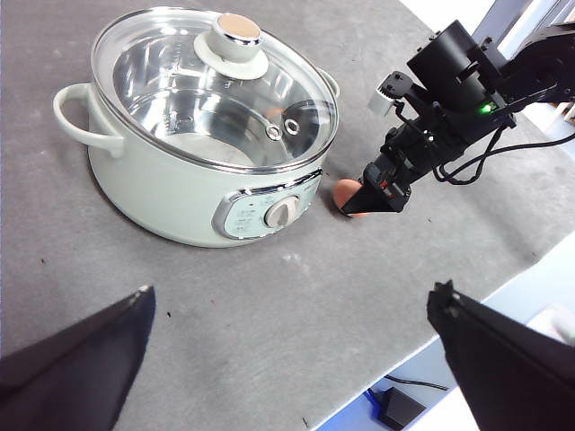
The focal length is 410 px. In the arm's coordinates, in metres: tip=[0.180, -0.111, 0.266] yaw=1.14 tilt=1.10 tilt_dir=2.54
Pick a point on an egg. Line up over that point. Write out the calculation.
Egg: at (346, 188)
Spot straight below the gripper: below the picture
Offset right in the picture ≈ 0.144 m
Offset up in the picture ≈ 0.305 m
Picture right, in the arm's axes = (cos(yaw), sin(yaw)) = (cos(1.14), sin(1.14)) = (0.418, 0.909)
Picture up, in the arm's axes = (-sin(yaw), cos(yaw)) = (-0.909, 0.418)
Move = offset right * picture right + offset up * picture up = 0.144 * (0.418, 0.909) + 0.305 * (-0.909, 0.418) = (-0.217, 0.258) m
New position = tip + move = (0.180, -0.111) + (-0.217, 0.258) = (-0.037, 0.147) m
Length of the move = sqrt((-0.217)^2 + 0.258^2) = 0.337 m
Lined up before the move (within 0.02 m)? 0.337 >= 0.02, so no
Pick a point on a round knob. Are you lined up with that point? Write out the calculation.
Round knob: at (282, 213)
Spot straight below the gripper: below the picture
Offset right in the picture ≈ 0.043 m
Offset up in the picture ≈ 0.191 m
Picture right, in the arm's axes = (cos(yaw), sin(yaw)) = (cos(1.14), sin(1.14)) = (0.418, 0.909)
Picture up, in the arm's axes = (-sin(yaw), cos(yaw)) = (-0.909, 0.418)
Move = offset right * picture right + offset up * picture up = 0.043 * (0.418, 0.909) + 0.191 * (-0.909, 0.418) = (-0.156, 0.119) m
New position = tip + move = (0.180, -0.111) + (-0.156, 0.119) = (0.024, 0.008) m
Length of the move = sqrt((-0.156)^2 + 0.119^2) = 0.196 m
Lined up (within 0.02 m)? 0.196 >= 0.02, so no
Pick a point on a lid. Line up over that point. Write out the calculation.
Lid: at (280, 111)
Spot straight below the gripper: below the picture
Offset right in the picture ≈ 0.037 m
Offset up in the picture ≈ 0.347 m
Picture right, in the arm's axes = (cos(yaw), sin(yaw)) = (cos(1.14), sin(1.14)) = (0.418, 0.909)
Picture up, in the arm's axes = (-sin(yaw), cos(yaw)) = (-0.909, 0.418)
Move = offset right * picture right + offset up * picture up = 0.037 * (0.418, 0.909) + 0.347 * (-0.909, 0.418) = (-0.300, 0.179) m
New position = tip + move = (0.180, -0.111) + (-0.300, 0.179) = (-0.120, 0.068) m
Length of the move = sqrt((-0.300)^2 + 0.179^2) = 0.349 m
Lined up before the move (within 0.02 m)? 0.349 >= 0.02, so no
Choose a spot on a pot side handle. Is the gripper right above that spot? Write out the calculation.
Pot side handle: at (78, 92)
Spot straight below the gripper: below the picture
Offset right in the picture ≈ -0.152 m
Offset up in the picture ≈ 0.247 m
Picture right, in the arm's axes = (cos(yaw), sin(yaw)) = (cos(1.14), sin(1.14)) = (0.418, 0.909)
Picture up, in the arm's axes = (-sin(yaw), cos(yaw)) = (-0.909, 0.418)
Move = offset right * picture right + offset up * picture up = -0.152 * (0.418, 0.909) + 0.247 * (-0.909, 0.418) = (-0.288, -0.035) m
New position = tip + move = (0.180, -0.111) + (-0.288, -0.035) = (-0.108, -0.146) m
Length of the move = sqrt((-0.288)^2 + (-0.035)^2) = 0.290 m
Lined up (within 0.02 m)? 0.290 >= 0.02, so no
